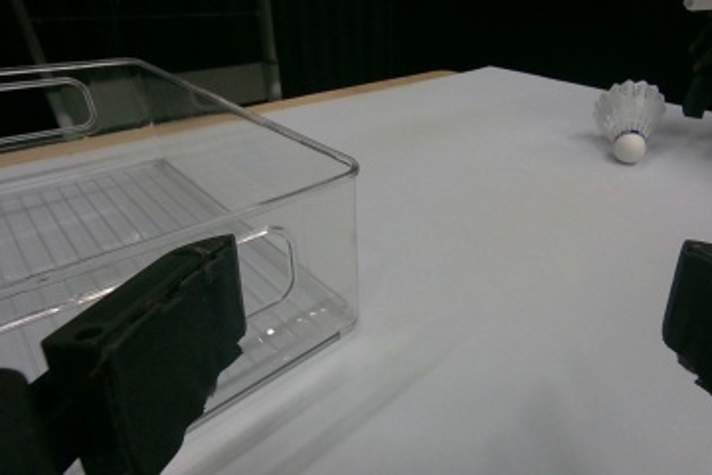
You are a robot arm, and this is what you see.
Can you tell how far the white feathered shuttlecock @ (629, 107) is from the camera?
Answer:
The camera is 394 millimeters from the white feathered shuttlecock @ (629, 107).
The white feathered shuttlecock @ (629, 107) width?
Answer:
It's about 57 millimeters across.
